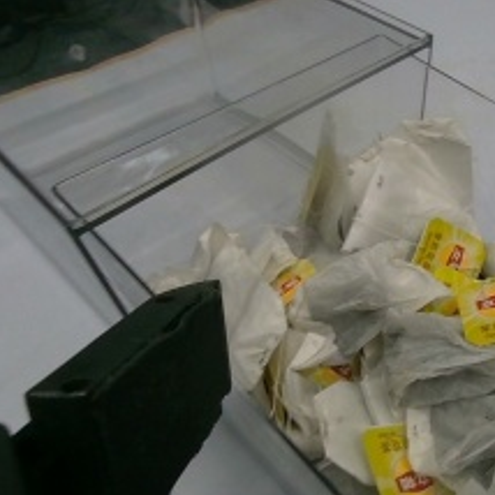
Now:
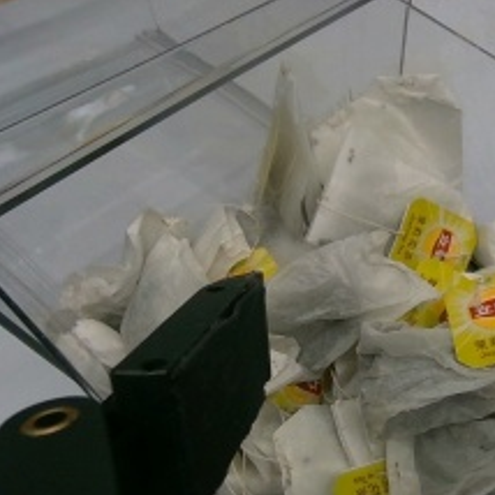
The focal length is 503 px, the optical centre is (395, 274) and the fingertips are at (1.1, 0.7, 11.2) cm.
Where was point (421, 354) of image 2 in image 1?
[436, 334]
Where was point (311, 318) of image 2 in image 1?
[345, 308]
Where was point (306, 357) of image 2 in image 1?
[340, 343]
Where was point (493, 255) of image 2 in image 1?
out of view
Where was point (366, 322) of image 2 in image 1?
[391, 309]
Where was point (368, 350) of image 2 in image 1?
[392, 330]
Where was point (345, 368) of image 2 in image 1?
[373, 353]
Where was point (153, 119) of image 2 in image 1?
[218, 153]
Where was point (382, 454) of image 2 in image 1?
[403, 419]
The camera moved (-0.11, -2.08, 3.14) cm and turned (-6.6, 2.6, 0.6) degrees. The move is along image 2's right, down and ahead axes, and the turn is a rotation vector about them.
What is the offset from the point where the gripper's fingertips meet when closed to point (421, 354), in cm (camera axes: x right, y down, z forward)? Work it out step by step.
In image 1: (436, 334)
Lens distortion: small
Without the rotation = (436, 334) rotated by (6.6, -2.6, -0.6) degrees = (413, 275)
Shift in y = 275 − 354 = -79 px
Pixels from centre = 275 − 274 = 1 px
Depth = (focal length × move down − pixels from centre × move ahead) / shift = (503 × (-2.08) − 1 × 3.14) / (-79) = (-1046.24 − 3.14) / (-79) = -1049.38 / (-79) = 13.3 cm
Right of the camera = (x − centre x) × depth / focal length = (421 − 395) × 13.3 / 503 = 0.7 cm
Down from the camera = (y − centre y) × depth / focal length = (354 − 274) × 13.3 / 503 = 2.1 cm
From the fingertips = (right, down, depth) − fingertips = (0.7, 2.1, 13.3) − (1.1, 0.7, 11.2) = (-0.4, 1.4, 2.1) cm
Is that point where the fingertips would close? no
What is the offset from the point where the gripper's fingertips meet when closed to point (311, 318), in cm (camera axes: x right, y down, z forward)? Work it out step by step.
In image 1: (345, 308)
Lens distortion: small
Without the rotation = (345, 308) rotated by (6.6, -2.6, -0.6) degrees = (322, 251)
Shift in y = 251 − 318 = -67 px
Pixels from centre = 251 − 274 = -23 px
Depth = (focal length × move down − pixels from centre × move ahead) / shift = (503 × (-2.08) − (-23) × 3.14) / (-67) = (-1046.24 − (-72.22)) / (-67) = -974.02 / (-67) = 14.5 cm
Right of the camera = (x − centre x) × depth / focal length = (311 − 395) × 14.5 / 503 = -2.4 cm
Down from the camera = (y − centre y) × depth / focal length = (318 − 274) × 14.5 / 503 = 1.3 cm
From the fingertips = (right, down, depth) − fingertips = (-2.4, 1.3, 14.5) − (1.1, 0.7, 11.2) = (-3.5, 0.6, 3.3) cm
Is that point where the fingertips would close? no
